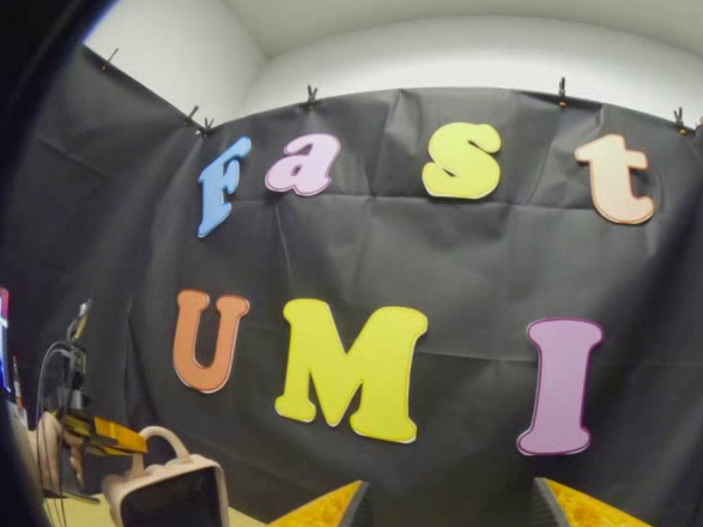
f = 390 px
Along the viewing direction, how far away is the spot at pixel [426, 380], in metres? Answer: 0.774 meters
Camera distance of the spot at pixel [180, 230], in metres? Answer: 1.316 meters
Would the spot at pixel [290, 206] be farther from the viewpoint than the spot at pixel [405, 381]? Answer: Yes
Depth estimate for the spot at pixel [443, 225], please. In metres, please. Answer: 0.896 meters
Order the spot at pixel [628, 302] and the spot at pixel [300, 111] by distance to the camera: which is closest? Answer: The spot at pixel [628, 302]
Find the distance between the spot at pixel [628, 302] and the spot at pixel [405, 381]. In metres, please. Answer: 0.529 meters
